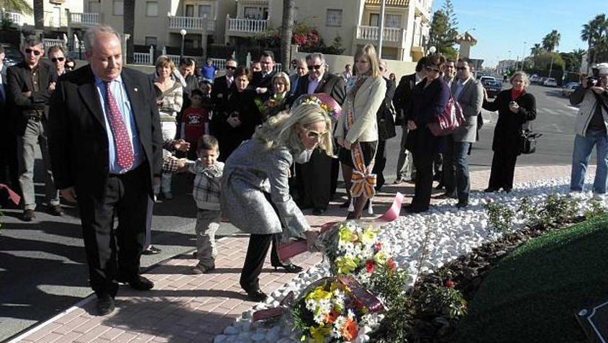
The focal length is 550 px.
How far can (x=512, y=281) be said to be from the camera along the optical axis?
3591mm

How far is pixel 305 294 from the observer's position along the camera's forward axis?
11.0ft

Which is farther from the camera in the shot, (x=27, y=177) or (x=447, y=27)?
(x=447, y=27)

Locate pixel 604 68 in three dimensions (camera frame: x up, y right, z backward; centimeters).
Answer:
(136, 399, -737)

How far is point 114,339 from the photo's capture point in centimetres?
358

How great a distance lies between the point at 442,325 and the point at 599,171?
5.26 m

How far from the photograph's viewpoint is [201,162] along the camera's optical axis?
200 inches

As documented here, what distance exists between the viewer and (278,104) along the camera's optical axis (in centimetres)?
700

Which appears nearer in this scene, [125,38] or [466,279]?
[466,279]

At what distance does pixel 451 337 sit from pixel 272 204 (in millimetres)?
1644

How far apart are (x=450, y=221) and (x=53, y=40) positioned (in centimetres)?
3472

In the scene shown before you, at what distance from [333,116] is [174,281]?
9.34 feet

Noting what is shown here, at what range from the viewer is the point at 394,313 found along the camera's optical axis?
3340mm

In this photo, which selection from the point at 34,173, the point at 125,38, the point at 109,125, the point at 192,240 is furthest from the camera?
the point at 125,38

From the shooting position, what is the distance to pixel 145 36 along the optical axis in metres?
41.9

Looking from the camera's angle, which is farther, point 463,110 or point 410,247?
point 463,110

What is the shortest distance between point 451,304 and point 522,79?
17.1 ft

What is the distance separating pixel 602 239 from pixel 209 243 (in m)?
3.01

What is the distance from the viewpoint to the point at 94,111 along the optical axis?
381cm

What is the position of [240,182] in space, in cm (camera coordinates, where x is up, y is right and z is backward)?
(-8, -46, -402)

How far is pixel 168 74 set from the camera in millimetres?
6822

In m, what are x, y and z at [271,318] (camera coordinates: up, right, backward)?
(-0.98, -0.22, -3.68)

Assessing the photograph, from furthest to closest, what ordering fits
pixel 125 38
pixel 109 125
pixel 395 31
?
pixel 395 31 → pixel 125 38 → pixel 109 125
